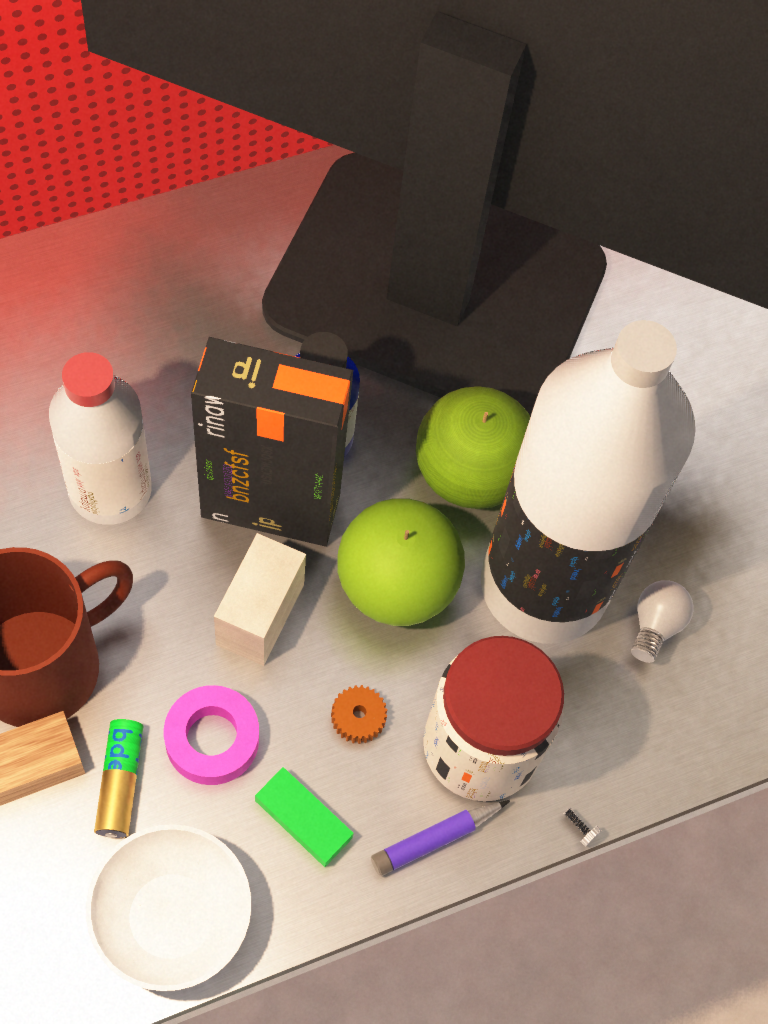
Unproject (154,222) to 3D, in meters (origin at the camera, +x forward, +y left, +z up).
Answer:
(1.174, 0.169, 0.213)

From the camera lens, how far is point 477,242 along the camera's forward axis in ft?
3.48

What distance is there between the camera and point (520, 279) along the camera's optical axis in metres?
1.16

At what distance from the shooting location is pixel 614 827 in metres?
1.01

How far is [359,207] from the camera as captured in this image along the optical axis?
1180mm

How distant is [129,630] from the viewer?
3.414 feet

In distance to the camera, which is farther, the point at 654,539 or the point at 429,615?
the point at 654,539

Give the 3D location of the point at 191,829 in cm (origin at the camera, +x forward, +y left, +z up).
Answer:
(95.3, 11.5, -19.0)

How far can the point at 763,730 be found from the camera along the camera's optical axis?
1042 mm

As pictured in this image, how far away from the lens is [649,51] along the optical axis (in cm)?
87.8

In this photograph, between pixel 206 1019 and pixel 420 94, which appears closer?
pixel 420 94

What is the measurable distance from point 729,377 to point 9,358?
20.20 inches

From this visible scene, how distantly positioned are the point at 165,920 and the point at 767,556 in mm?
469

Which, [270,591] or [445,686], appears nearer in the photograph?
[445,686]

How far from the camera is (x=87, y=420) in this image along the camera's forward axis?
0.96 metres

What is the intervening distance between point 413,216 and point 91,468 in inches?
10.54

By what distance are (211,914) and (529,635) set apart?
27.1 centimetres
